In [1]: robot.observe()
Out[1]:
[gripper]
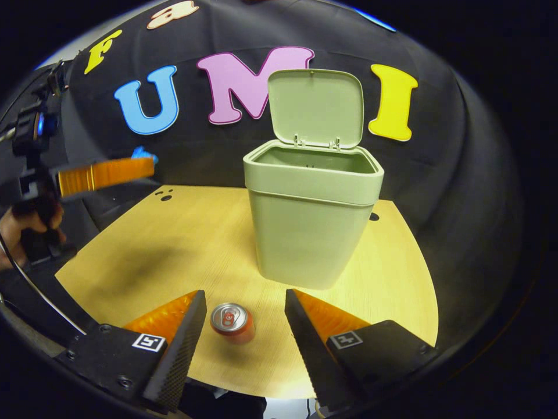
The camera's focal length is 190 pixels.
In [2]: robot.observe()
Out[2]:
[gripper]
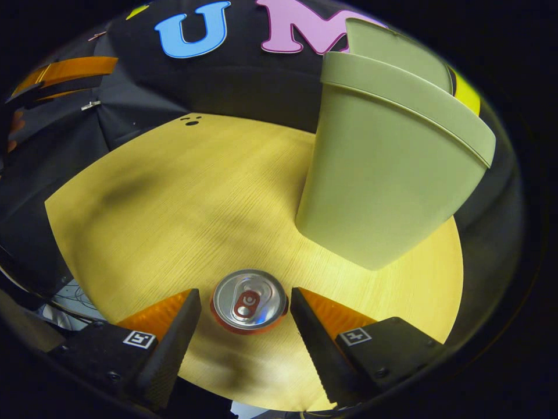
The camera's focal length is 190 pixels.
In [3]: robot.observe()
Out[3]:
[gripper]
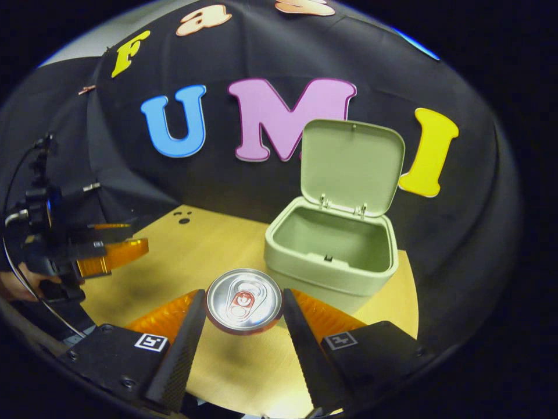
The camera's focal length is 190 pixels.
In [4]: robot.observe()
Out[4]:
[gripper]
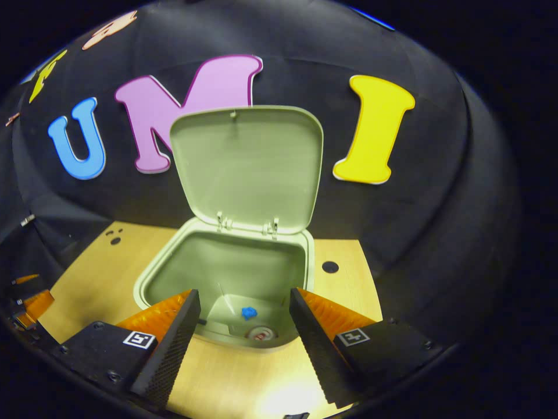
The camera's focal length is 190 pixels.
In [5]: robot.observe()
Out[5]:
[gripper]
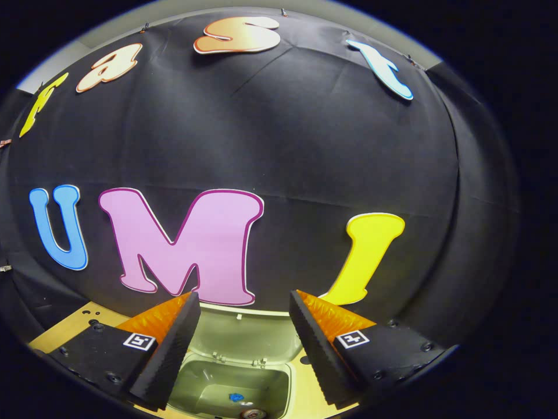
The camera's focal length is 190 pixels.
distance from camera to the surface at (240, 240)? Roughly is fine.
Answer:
approximately 0.32 metres
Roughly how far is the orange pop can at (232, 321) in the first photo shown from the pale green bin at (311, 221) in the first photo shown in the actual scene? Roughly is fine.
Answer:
approximately 0.18 metres
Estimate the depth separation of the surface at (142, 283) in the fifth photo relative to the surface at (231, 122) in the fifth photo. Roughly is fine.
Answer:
approximately 0.05 metres
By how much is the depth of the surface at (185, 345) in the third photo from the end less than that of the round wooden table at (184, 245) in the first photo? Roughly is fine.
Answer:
0.40 metres
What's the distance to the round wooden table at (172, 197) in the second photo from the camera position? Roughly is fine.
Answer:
approximately 0.31 metres
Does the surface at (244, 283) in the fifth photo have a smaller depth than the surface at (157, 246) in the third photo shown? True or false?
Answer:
true
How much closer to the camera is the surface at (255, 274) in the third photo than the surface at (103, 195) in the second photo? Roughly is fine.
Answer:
0.16 metres
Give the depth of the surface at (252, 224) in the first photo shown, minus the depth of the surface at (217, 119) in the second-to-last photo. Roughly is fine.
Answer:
0.36 metres
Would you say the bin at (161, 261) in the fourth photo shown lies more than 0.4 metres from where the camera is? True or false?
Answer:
false
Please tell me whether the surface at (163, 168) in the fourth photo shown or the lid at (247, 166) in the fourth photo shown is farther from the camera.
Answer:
the surface at (163, 168) in the fourth photo shown
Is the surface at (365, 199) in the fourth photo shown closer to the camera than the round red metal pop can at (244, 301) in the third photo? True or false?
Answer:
false
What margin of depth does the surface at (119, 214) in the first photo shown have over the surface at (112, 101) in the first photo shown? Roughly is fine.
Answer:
approximately 0.35 metres
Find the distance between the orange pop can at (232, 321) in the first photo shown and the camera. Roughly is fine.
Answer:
approximately 0.18 metres
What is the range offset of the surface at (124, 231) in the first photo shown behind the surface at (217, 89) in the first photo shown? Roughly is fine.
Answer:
approximately 0.07 metres
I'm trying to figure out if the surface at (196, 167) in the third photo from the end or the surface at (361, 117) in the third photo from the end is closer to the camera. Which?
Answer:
the surface at (361, 117) in the third photo from the end
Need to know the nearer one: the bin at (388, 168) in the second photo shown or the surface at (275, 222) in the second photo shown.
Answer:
the bin at (388, 168) in the second photo shown
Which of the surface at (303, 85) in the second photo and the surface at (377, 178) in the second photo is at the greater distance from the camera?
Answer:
the surface at (303, 85) in the second photo
